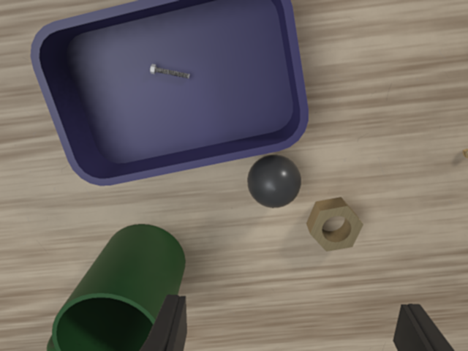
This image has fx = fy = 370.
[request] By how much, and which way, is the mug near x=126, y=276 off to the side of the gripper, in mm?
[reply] 101 millimeters left
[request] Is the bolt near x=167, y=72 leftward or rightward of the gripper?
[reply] left
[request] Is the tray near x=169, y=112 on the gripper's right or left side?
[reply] left
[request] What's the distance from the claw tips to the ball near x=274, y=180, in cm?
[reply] 13.6 centimeters
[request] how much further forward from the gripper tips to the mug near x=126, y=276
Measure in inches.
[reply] 3.7 inches
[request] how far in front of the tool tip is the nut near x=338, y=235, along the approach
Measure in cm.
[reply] 16.5 centimeters
